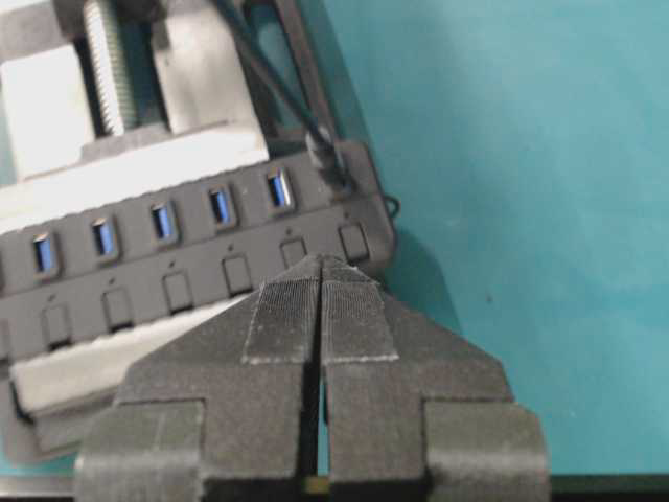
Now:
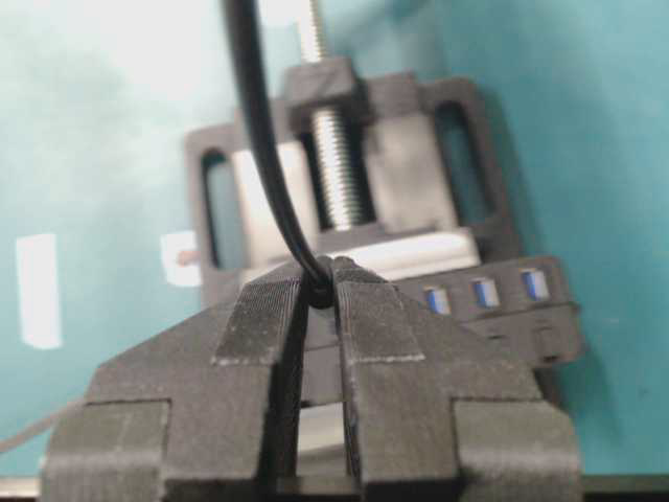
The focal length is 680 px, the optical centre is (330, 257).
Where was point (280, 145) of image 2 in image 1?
[50, 52]
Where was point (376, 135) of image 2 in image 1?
[165, 32]
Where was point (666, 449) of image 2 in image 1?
[514, 357]
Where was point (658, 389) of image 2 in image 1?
[502, 293]
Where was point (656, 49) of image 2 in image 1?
out of view
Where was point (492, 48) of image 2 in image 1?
out of view
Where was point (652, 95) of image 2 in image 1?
out of view
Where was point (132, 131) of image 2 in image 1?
out of view
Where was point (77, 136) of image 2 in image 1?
out of view
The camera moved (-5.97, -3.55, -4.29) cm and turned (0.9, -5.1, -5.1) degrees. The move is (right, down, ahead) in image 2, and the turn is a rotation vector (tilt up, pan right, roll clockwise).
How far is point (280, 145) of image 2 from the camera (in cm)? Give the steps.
In image 1: (50, 52)
Lens distortion: small
Without the rotation = (50, 52) rotated by (-0.9, 5.1, 5.1) degrees = (137, 49)
Parallax in x = 137 - 280 = -143 px
Pixels from centre = 137 - 330 = -193 px
Depth = (focal length * move right - pixels from centre * move ahead) / parallax = (680 * (-5.97) - (-193) * (-4.29)) / (-143) = (-4059.6 - 827.97) / (-143) = -4887.57 / (-143) = 34.2 cm
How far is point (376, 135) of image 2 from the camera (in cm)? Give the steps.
In image 1: (165, 32)
Lens distortion: small
Without the rotation = (165, 32) rotated by (-0.9, 5.1, 5.1) degrees = (248, 36)
Parallax in x = 248 - 376 = -128 px
Pixels from centre = 248 - 330 = -82 px
Depth = (focal length * move right - pixels from centre * move ahead) / parallax = (680 * (-5.97) - (-82) * (-4.29)) / (-128) = (-4059.6 - 351.78) / (-128) = -4411.38 / (-128) = 34.5 cm
